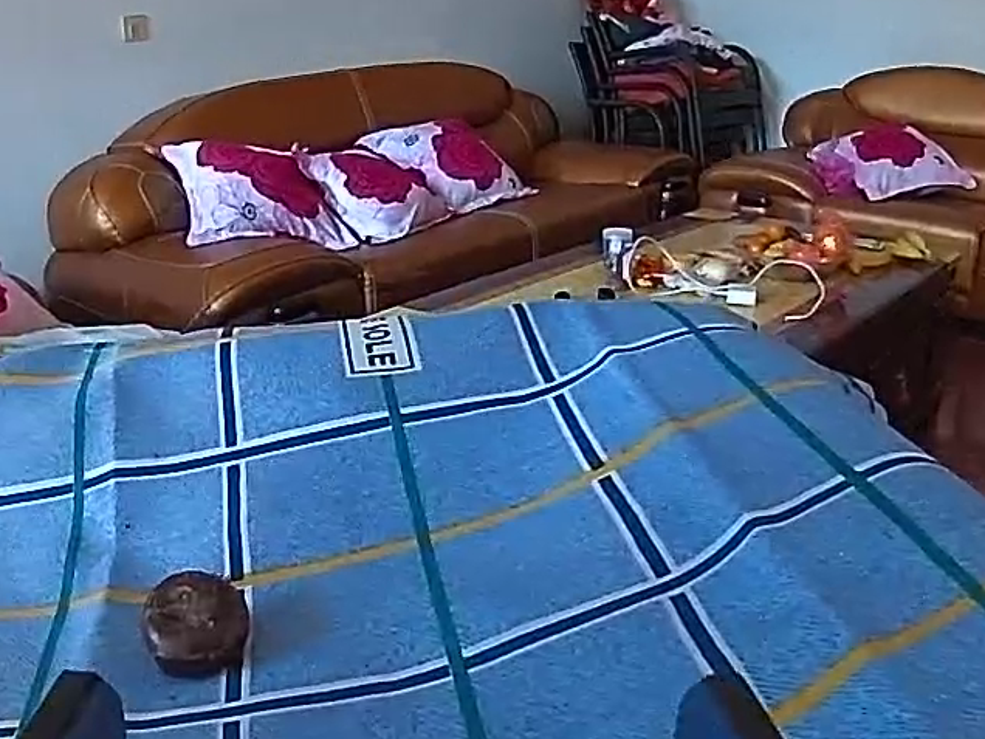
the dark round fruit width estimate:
1.6 inches
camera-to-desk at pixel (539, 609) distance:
12.9 inches
